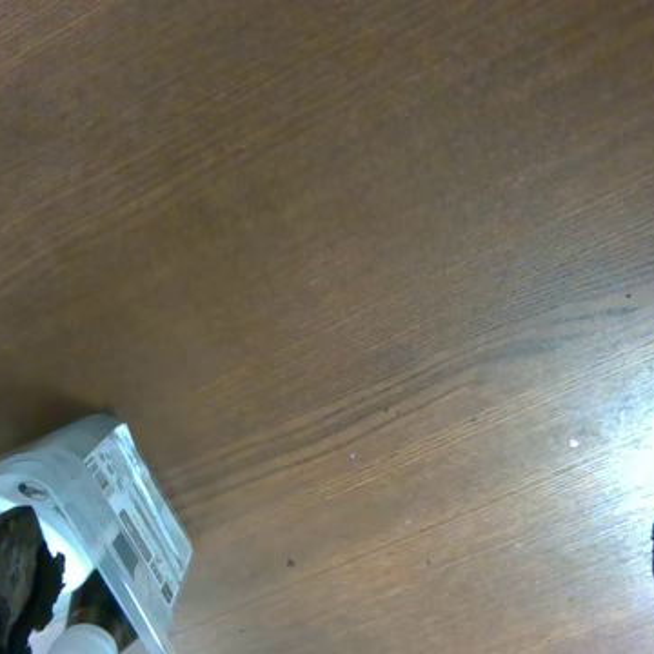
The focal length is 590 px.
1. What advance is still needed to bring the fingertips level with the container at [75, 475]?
It's 149 mm.
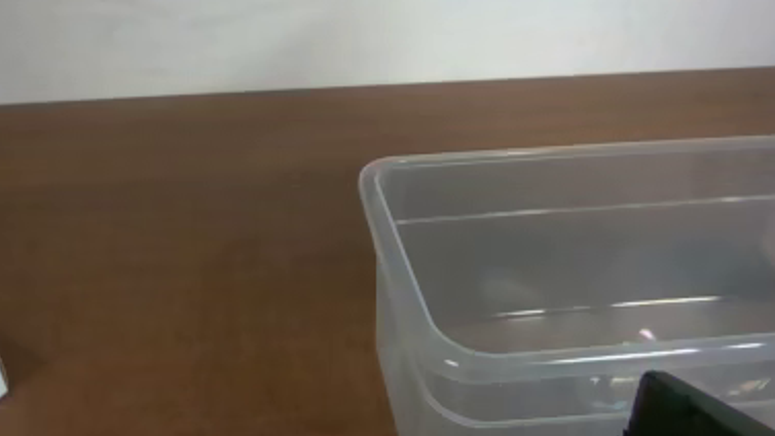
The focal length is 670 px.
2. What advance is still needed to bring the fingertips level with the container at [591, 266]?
It's 222 mm.
